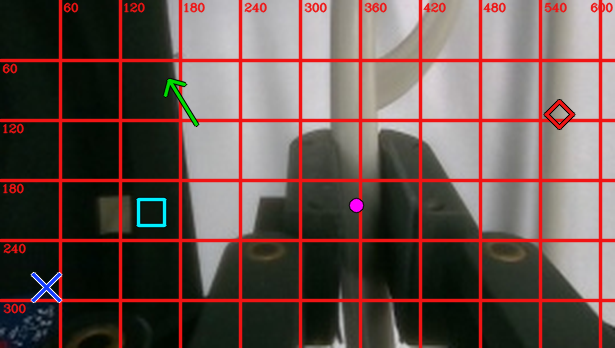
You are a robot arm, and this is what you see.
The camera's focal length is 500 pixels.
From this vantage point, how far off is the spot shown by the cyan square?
18.7cm
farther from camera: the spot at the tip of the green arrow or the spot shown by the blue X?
The spot shown by the blue X
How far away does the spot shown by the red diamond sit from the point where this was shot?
17.7cm
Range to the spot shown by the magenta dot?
9.3cm
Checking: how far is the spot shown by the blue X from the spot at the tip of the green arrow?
11.0cm
